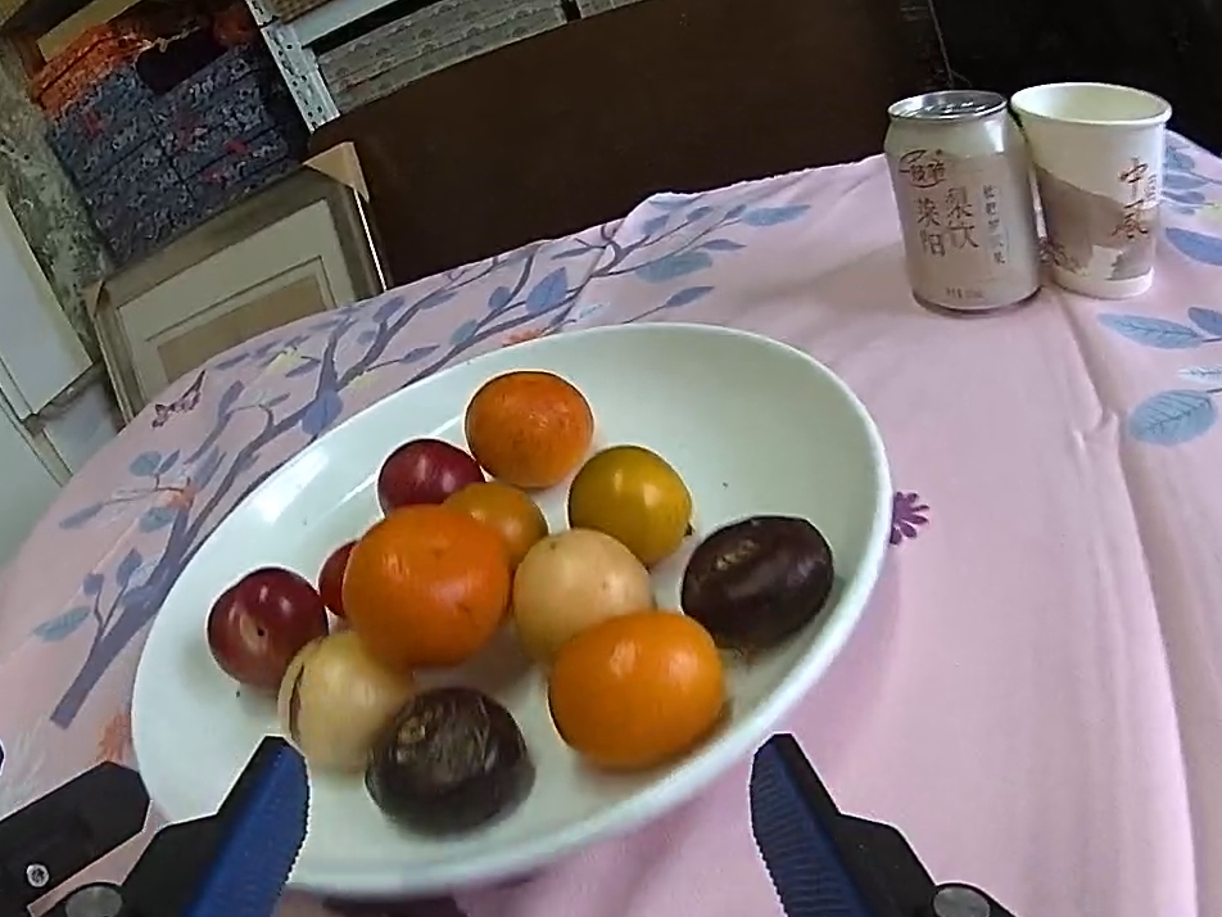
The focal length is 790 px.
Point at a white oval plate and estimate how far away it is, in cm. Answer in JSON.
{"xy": [752, 420], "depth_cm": 26.7}
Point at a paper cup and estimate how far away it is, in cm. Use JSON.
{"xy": [1094, 136], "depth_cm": 21.8}
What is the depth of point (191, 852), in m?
0.084
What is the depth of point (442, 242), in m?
1.143
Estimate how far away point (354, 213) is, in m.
1.111
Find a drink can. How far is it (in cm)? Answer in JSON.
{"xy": [951, 148], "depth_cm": 25.5}
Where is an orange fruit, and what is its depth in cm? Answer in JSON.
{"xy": [638, 687], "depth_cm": 16.9}
